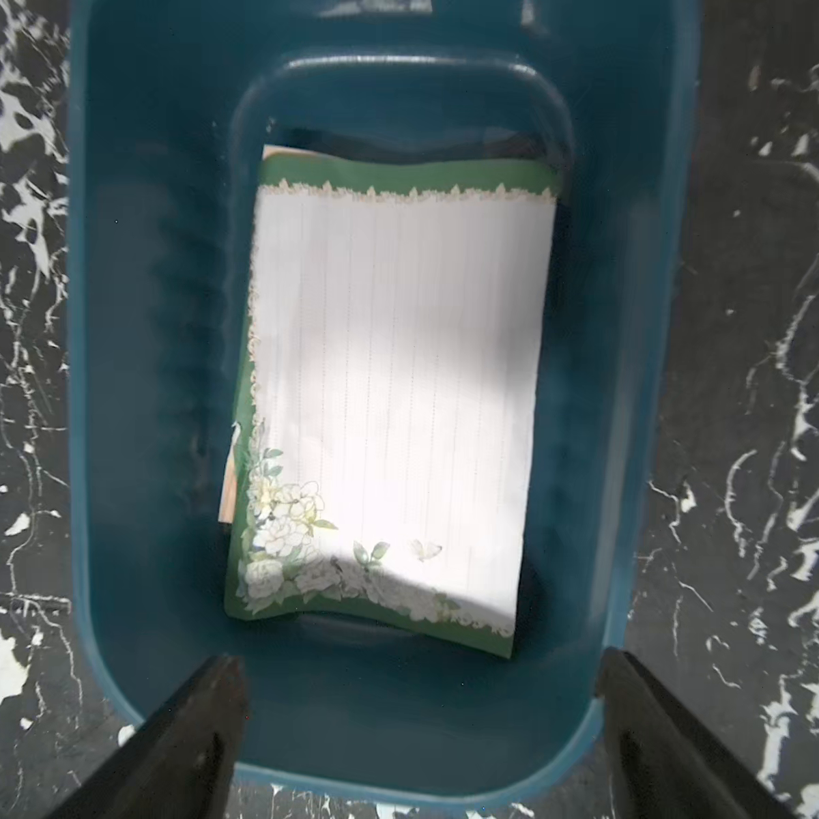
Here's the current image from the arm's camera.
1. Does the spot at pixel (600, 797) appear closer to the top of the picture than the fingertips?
no
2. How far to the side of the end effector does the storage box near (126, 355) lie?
97 millimetres left
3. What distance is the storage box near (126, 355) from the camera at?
149 millimetres
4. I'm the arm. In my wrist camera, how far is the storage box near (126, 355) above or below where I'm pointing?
38 millimetres up
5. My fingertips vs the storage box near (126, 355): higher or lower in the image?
lower
